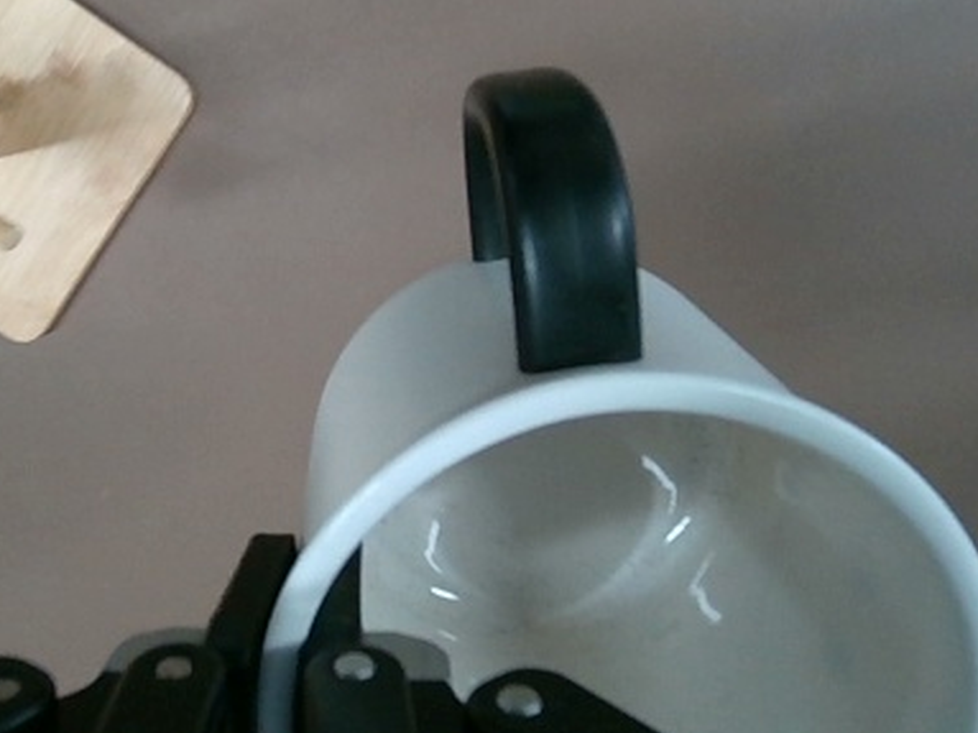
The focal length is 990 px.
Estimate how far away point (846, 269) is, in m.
0.485
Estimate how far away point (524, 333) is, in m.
0.121
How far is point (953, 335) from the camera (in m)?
0.487
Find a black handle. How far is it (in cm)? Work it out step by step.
Location: (550, 208)
Opposite edges: (536, 69), (566, 366)
Span in pixels = √((566 - 536)² + (366 - 69)²) = 299 px
Actual span ≈ 3.9 cm
Depth = focal length · actual span / span in pixels = 990 · 3.9 / 299 = 12.9 cm
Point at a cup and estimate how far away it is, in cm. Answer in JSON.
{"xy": [573, 483], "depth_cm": 19.7}
